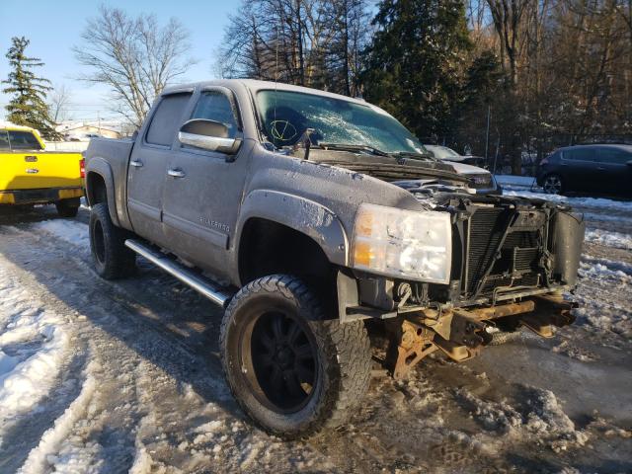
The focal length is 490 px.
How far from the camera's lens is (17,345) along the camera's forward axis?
3.86 meters

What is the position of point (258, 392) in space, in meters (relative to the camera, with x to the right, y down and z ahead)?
(-0.33, 0.89, 2.82)

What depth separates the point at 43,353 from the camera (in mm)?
3596

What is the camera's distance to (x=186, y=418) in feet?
9.46

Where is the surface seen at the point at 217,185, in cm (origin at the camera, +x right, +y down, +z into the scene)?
(-66, -35, 334)

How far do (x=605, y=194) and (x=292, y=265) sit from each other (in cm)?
1286

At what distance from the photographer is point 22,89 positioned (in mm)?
40469

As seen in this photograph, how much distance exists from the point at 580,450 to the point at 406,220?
5.24 ft

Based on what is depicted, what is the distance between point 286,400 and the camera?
2.81 m

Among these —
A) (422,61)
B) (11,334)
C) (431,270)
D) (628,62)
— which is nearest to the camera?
(431,270)

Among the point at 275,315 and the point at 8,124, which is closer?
the point at 275,315

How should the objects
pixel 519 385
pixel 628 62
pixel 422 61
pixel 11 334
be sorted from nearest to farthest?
1. pixel 519 385
2. pixel 11 334
3. pixel 628 62
4. pixel 422 61

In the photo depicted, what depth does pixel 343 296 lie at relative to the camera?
2395mm

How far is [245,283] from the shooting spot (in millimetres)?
3184

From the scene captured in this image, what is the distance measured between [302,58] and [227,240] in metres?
30.8

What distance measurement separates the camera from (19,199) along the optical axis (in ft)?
28.8

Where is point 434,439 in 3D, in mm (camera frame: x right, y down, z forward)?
(647, 1113, 2713)

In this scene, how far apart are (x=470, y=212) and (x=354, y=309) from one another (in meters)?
0.73

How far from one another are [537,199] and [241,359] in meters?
1.92

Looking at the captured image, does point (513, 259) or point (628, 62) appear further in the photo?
point (628, 62)

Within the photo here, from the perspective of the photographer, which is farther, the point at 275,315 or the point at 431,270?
the point at 275,315

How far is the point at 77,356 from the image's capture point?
3662 mm

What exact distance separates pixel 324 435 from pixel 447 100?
24.3 m
